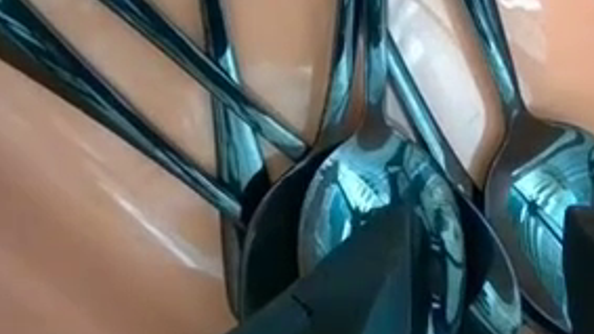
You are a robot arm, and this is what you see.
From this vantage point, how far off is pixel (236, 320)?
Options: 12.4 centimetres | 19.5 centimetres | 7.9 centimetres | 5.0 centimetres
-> 19.5 centimetres
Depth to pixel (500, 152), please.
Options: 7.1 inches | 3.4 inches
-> 7.1 inches
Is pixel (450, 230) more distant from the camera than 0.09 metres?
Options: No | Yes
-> Yes
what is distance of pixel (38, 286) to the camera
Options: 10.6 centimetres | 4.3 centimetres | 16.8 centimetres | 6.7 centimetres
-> 16.8 centimetres
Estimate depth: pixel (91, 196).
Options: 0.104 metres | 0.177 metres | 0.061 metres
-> 0.177 metres
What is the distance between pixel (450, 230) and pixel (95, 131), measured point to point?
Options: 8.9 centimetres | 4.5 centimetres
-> 8.9 centimetres
